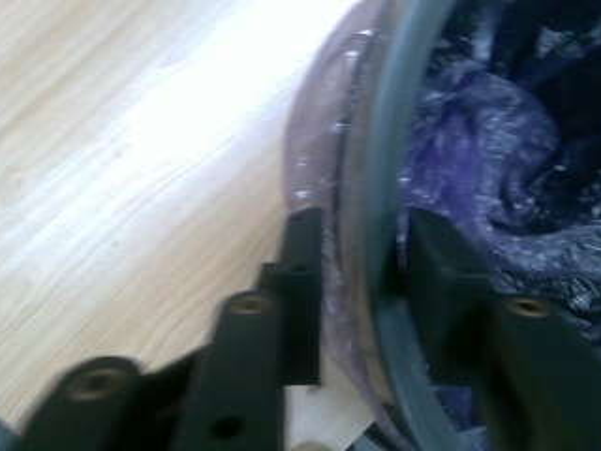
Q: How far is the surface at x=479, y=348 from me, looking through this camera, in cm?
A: 7.8 cm
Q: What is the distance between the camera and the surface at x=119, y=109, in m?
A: 0.361 m
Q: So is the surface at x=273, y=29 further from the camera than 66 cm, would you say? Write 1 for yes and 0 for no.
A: 0
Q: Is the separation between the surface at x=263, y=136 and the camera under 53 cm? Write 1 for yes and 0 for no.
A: 1
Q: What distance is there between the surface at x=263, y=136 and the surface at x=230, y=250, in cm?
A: 11.1 cm
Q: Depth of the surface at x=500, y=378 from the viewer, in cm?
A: 6.7 cm
